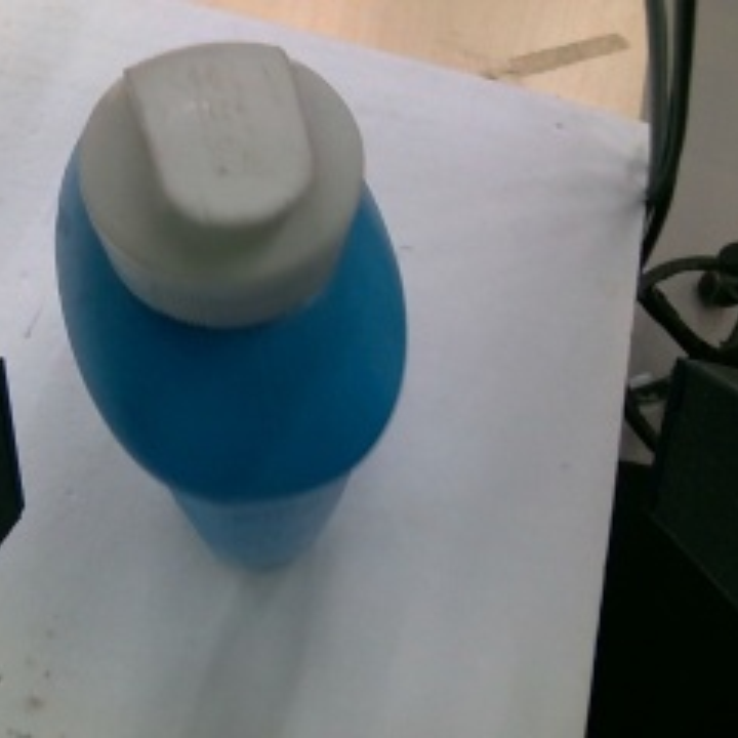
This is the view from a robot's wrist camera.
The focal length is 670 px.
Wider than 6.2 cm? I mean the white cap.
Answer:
no
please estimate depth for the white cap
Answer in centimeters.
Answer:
around 7 cm
